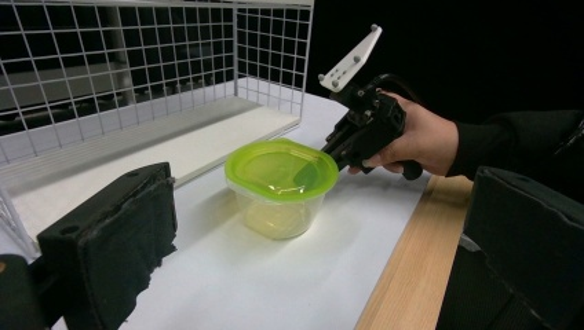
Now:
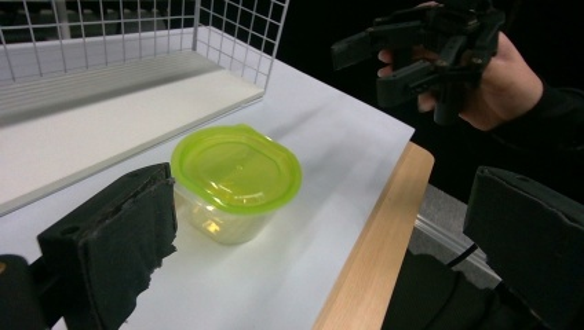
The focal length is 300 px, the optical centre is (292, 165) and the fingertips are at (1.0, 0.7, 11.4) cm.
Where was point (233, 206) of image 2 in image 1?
[279, 196]
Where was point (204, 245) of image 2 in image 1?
[258, 242]
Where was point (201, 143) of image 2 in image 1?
[248, 155]
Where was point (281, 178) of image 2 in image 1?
[319, 172]
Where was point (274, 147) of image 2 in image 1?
[310, 151]
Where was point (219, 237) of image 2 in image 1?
[272, 234]
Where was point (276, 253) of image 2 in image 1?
[325, 246]
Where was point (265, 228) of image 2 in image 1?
[312, 224]
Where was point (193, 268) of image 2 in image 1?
[248, 263]
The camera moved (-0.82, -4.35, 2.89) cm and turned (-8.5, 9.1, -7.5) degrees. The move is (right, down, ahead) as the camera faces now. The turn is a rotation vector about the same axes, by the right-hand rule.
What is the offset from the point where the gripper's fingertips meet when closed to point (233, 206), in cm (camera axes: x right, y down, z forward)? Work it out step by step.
Same point in image 1: (279, 196)
Lens distortion: small
Without the rotation = (279, 196) rotated by (8.5, -9.1, 7.5) degrees = (230, 146)
Shift in y = 146 - 206 = -60 px
Pixels from centre = 146 - 165 = -19 px
Depth = (focal length · move down - pixels from centre · move ahead) / shift = (300 · (-4.35) - (-19) · 2.89) / (-60) = (-1305 - (-54.91)) / (-60) = -1250.09 / (-60) = 20.8 cm
Right of the camera = (x - centre x) · depth / focal length = (233 - 292) · 20.8 / 300 = -4.1 cm
Down from the camera = (y - centre y) · depth / focal length = (206 - 165) · 20.8 / 300 = 2.8 cm
Offset = (right, down, depth) - fingertips = (-4.1, 2.8, 20.8) - (1.0, 0.7, 11.4) = (-5.1, 2.1, 9.4) cm
Between the fingers? no
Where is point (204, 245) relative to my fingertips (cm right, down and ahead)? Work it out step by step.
Same point in image 1: (258, 242)
Lens distortion: small
Without the rotation = (258, 242) rotated by (8.5, -9.1, 7.5) degrees = (203, 190)
Shift in y = 190 - 245 = -55 px
Pixels from centre = 190 - 165 = 25 px
Depth = (focal length · move down - pixels from centre · move ahead) / shift = (300 · (-4.35) - 25 · 2.89) / (-55) = (-1305 - 72.25) / (-55) = -1377.25 / (-55) = 25.0 cm
Right of the camera = (x - centre x) · depth / focal length = (204 - 292) · 25.0 / 300 = -7.3 cm
Down from the camera = (y - centre y) · depth / focal length = (245 - 165) · 25.0 / 300 = 6.7 cm
Offset = (right, down, depth) - fingertips = (-7.3, 6.7, 25.0) - (1.0, 0.7, 11.4) = (-8.3, 6.0, 13.6) cm
Between the fingers? no
